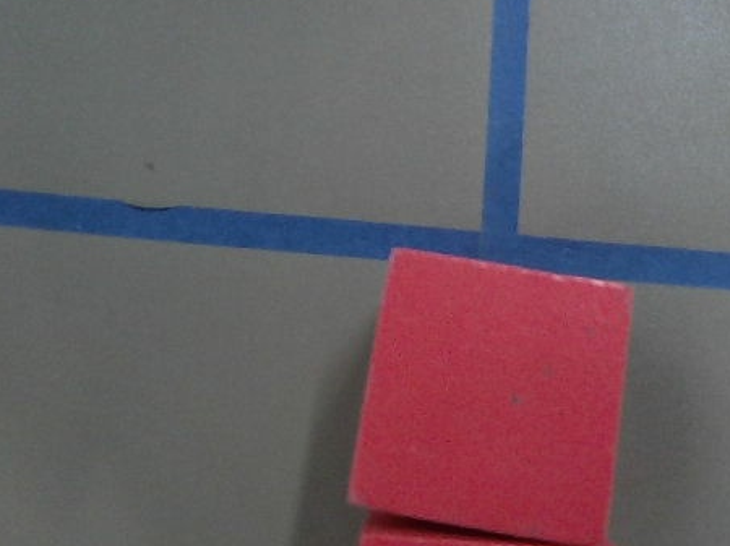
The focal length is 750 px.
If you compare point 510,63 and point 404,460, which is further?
point 510,63

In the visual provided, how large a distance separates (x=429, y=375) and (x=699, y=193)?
0.100 meters

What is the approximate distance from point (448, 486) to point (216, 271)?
0.093m

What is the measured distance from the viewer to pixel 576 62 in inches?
7.97

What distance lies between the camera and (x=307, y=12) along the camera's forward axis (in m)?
0.212

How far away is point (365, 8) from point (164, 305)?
100 mm

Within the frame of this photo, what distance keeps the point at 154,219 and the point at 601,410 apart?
0.423 ft

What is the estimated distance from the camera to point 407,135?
20.5cm

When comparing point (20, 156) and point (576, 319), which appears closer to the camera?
point (576, 319)

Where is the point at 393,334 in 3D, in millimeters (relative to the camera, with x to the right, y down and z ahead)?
(6, 12, 151)

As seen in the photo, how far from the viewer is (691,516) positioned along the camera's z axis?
0.612 feet

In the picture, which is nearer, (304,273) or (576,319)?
(576,319)

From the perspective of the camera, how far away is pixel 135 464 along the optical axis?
0.203m

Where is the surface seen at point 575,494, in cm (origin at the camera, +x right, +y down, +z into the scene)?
(4.0, 4.2, 14.2)

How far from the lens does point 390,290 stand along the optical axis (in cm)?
15.3

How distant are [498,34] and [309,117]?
5.8 cm

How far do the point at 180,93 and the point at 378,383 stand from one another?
0.362ft

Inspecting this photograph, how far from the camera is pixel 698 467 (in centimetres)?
18.8

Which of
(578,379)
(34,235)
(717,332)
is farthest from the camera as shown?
(34,235)

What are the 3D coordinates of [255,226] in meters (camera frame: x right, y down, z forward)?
(-0.030, -0.013, 0.206)

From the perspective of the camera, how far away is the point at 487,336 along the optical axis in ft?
0.487

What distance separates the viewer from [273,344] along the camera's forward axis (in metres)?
0.202

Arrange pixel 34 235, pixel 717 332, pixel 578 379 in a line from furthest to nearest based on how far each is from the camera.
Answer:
pixel 34 235, pixel 717 332, pixel 578 379
